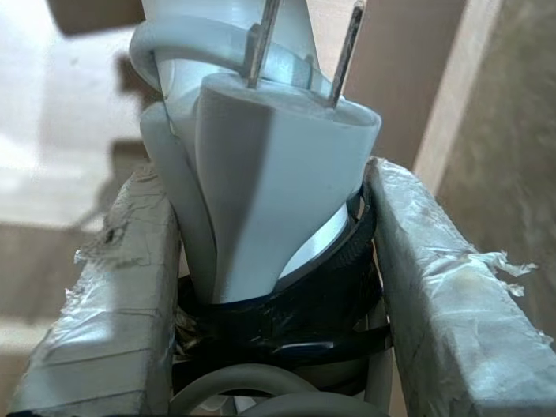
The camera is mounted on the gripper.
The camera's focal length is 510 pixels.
(1) What's the distance to the spot at column 486, row 178 from the camera position? A rough figure will do.
Solution: 356 millimetres
(2) Calculate the distance from the spot at column 474, row 189 to the spot at column 464, row 208. A rough figure will do.
Solution: 15 millimetres
(3) Estimate how far from the lens the spot at column 464, row 208 is. A rough figure will do.
Solution: 371 millimetres
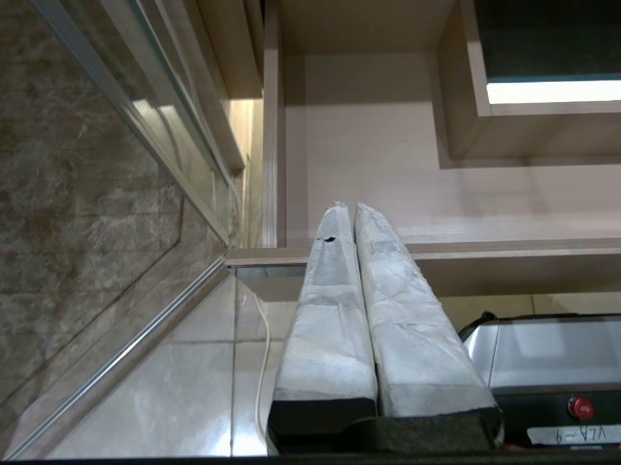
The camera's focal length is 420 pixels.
(4) What's the distance to the spot at column 194, row 442 from the camera position? A rough figure will do.
Solution: 677 millimetres
(5) Calculate the distance from the spot at column 236, row 397 to the spot at column 76, row 185. A rough figure will do.
Solution: 497 millimetres
(6) Estimate how far from the lens the spot at column 2, row 150 is. A rough figure will do.
Solution: 832 millimetres
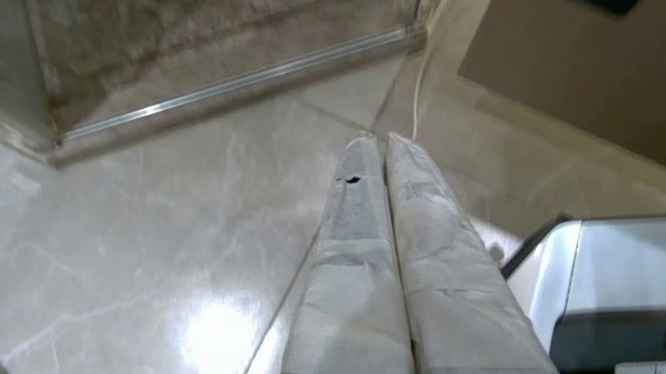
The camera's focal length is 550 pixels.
(7) What's the distance to the spot at column 226, row 68 from the camera position? A rough figure will do.
Solution: 754 millimetres
(8) Calculate the distance from the spot at column 103, row 9 to the spot at column 143, row 76. A rough figure will do.
Solution: 122 millimetres
(9) Estimate how far from the lens the spot at column 211, row 85 is. A rough figure will do.
Solution: 743 millimetres
